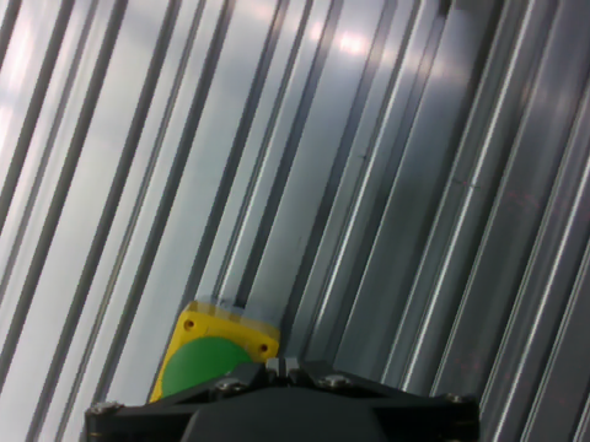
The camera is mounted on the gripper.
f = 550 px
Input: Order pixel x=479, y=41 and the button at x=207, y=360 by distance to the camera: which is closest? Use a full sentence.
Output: Weighing pixel x=479, y=41 against the button at x=207, y=360 for camera distance, the nearer is the button at x=207, y=360.
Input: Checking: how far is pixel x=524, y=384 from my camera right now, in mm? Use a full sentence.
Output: Pixel x=524, y=384 sits 434 millimetres from the camera.
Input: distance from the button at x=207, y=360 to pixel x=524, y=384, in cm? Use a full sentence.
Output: Pixel x=524, y=384 lies at a distance from the button at x=207, y=360 of about 25.8 centimetres.
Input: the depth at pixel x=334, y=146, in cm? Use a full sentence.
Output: The distance from the camera to pixel x=334, y=146 is 43.3 centimetres.
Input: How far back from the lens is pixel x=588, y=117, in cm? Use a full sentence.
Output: From where the picture was taken, pixel x=588, y=117 is about 43.7 centimetres away.
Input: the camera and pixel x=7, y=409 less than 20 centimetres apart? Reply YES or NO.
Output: NO
